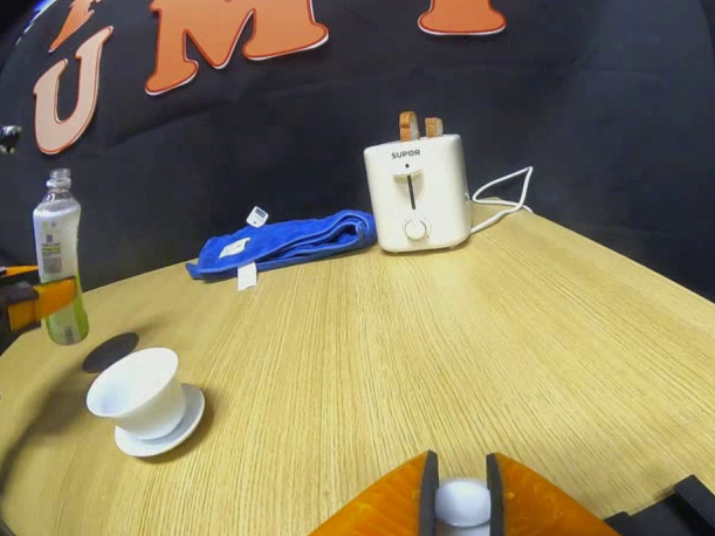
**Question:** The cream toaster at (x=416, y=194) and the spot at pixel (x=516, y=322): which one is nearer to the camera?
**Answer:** The spot at pixel (x=516, y=322)

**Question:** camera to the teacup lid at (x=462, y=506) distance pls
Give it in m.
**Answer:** 0.10 m

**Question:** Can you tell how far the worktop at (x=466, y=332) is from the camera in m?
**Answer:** 0.29 m

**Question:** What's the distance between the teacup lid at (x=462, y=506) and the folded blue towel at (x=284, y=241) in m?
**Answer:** 0.55 m

